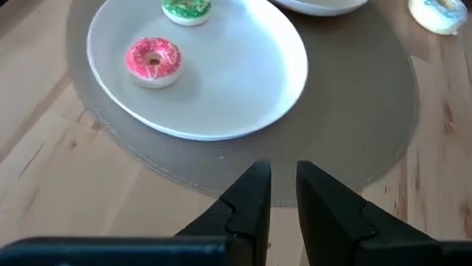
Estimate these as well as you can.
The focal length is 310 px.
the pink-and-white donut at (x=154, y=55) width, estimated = 4.7 centimetres
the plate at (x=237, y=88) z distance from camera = 30.4 centimetres
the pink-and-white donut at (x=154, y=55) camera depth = 28.3 centimetres
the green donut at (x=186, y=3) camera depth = 32.2 centimetres
